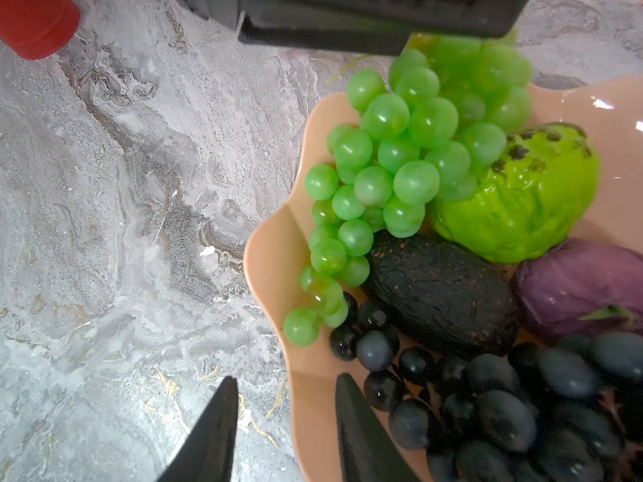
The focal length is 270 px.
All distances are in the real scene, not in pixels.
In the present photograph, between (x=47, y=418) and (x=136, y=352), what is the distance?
8.1 centimetres

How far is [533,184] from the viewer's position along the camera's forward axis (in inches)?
5.34

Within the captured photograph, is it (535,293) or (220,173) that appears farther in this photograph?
(220,173)

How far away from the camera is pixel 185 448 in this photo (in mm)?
60

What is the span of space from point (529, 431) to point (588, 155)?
11.3cm

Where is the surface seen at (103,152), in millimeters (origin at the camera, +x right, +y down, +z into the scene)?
(-215, -82, 237)

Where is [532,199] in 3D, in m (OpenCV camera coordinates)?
(0.094, -0.018, 0.137)

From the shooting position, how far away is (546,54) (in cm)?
25.1

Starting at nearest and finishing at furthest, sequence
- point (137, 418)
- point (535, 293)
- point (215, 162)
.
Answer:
point (535, 293)
point (137, 418)
point (215, 162)

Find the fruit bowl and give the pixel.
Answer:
(276, 267)

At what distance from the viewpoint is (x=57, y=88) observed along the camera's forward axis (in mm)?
260

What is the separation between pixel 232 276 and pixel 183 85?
194mm

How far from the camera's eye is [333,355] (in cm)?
14.9

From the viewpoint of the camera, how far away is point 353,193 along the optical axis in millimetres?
140

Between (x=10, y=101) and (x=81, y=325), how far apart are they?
0.274m

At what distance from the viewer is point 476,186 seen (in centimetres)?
14.1

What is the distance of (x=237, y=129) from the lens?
0.788 ft

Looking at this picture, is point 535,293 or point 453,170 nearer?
point 453,170
